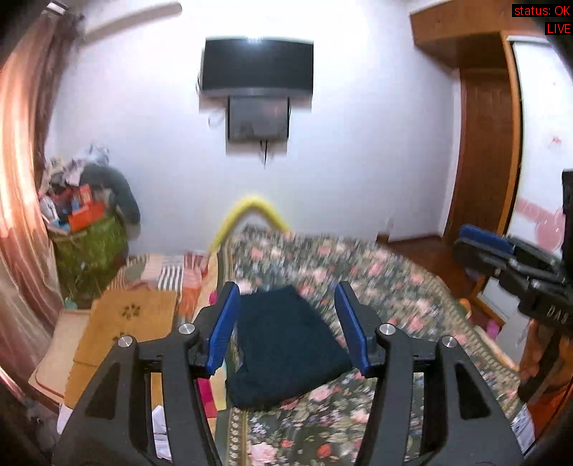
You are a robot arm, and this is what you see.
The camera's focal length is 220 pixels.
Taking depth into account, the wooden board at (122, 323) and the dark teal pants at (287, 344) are 0.53 m apart.
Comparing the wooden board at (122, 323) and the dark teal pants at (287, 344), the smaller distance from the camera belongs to the dark teal pants.
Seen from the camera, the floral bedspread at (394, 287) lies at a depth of 0.63 m.
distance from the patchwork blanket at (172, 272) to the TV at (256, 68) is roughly 1.27 m
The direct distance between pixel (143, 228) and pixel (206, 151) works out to 0.75 m.
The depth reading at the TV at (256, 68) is 1.10 m.
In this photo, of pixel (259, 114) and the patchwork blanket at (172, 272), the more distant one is pixel (259, 114).
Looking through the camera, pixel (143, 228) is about 1.40 m away.
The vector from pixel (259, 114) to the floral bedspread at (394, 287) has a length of 1.21 m.
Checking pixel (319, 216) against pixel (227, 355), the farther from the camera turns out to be pixel (319, 216).
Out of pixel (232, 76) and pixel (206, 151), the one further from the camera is pixel (206, 151).
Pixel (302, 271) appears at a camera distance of 0.73 m.
